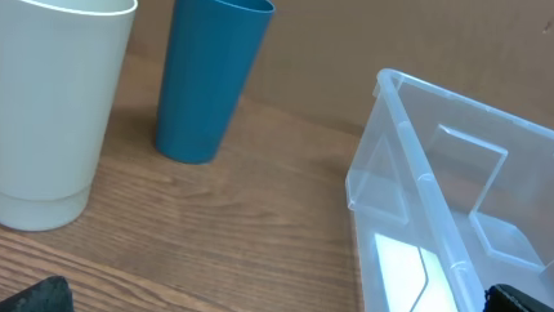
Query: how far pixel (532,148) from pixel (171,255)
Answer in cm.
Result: Somewhere around 41.3 cm.
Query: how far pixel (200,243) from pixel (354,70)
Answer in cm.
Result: Somewhere around 35.3 cm.
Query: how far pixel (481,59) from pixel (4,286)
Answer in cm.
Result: Somewhere around 57.2 cm.
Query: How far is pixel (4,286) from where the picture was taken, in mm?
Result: 251 mm from the camera.
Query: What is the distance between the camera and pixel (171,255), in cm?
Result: I'd say 31.6 cm.
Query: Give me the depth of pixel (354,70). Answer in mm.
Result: Approximately 582 mm.
